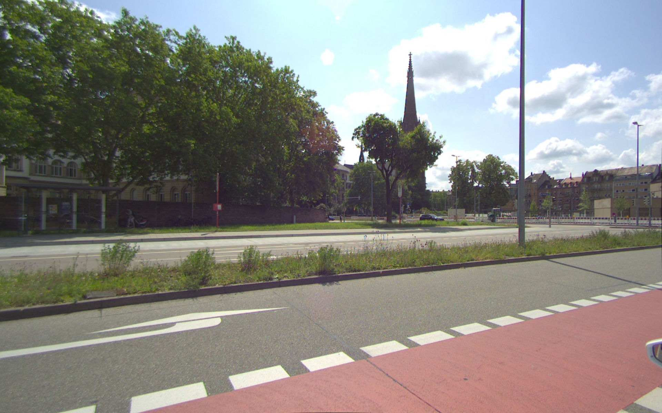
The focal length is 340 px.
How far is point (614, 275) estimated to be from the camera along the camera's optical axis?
793 cm

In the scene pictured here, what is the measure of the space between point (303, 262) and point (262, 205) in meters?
35.7

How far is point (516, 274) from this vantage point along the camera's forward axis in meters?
7.60

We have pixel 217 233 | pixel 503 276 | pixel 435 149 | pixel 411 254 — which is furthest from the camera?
pixel 435 149

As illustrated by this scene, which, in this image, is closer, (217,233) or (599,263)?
(599,263)

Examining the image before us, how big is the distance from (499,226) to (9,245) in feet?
103

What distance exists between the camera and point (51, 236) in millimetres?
15912

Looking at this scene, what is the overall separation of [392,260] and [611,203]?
243 feet

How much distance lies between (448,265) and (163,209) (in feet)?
96.2

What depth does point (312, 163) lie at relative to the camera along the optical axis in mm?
42809

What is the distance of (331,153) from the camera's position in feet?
158

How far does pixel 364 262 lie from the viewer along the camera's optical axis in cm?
795

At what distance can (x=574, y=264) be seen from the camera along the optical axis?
908cm

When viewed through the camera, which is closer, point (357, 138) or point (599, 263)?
point (599, 263)

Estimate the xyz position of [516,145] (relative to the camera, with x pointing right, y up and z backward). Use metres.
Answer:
(6.60, 2.22, -12.23)

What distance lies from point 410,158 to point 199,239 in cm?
2166

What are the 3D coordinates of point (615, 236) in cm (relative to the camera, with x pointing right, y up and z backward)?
(1226, -117, -1475)

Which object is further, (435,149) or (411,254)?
(435,149)

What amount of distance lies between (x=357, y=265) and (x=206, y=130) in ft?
85.1

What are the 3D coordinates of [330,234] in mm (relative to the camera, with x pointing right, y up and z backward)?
(-209, -1512, -20591)

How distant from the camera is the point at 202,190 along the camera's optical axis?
4997cm

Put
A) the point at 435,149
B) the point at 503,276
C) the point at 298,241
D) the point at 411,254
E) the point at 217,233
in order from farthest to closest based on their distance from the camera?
the point at 435,149
the point at 217,233
the point at 298,241
the point at 411,254
the point at 503,276

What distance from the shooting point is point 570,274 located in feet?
25.5
